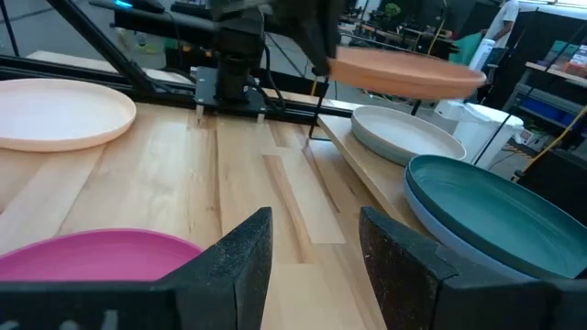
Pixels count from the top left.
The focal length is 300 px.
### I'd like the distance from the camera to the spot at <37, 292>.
roughly 35 mm

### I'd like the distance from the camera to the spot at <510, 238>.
roughly 296 mm

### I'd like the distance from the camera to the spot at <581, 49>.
roughly 3417 mm

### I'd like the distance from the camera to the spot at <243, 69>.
roughly 502 mm

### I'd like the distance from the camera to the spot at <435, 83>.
roughly 266 mm

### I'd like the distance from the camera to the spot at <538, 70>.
roughly 3646 mm

